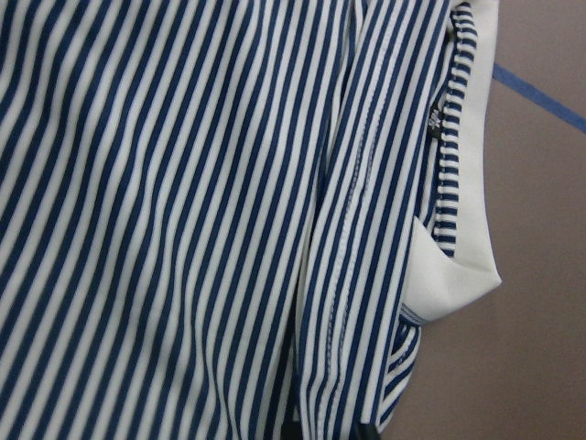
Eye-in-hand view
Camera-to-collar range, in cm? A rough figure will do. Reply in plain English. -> I'd say 19 cm.
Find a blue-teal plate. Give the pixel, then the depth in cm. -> I can't spot any blue-teal plate.
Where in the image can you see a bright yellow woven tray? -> I don't see a bright yellow woven tray.
